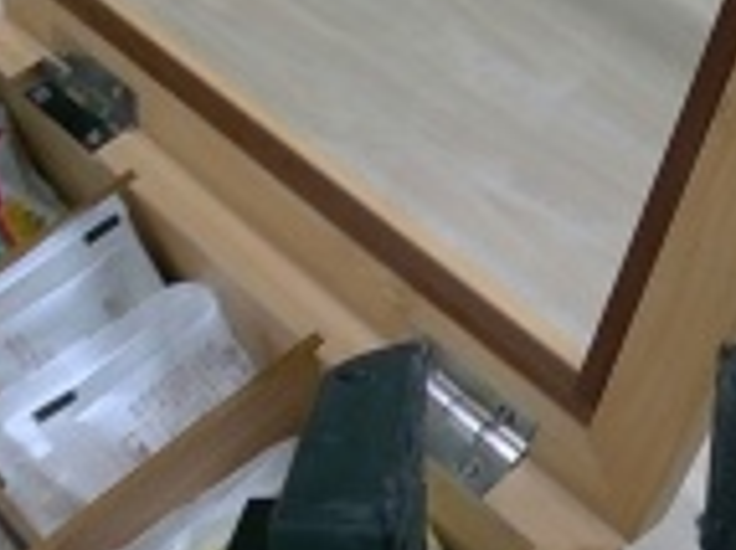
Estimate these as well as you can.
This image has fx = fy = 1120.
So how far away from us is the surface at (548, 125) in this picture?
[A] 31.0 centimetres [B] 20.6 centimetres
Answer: B
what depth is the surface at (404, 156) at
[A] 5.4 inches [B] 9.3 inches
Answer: B
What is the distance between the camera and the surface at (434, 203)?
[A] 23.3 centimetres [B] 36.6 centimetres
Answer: A
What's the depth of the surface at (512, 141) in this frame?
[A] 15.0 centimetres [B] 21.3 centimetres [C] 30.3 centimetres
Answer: B
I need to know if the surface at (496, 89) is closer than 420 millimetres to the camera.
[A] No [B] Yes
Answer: B
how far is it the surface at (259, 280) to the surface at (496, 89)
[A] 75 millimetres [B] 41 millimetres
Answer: A
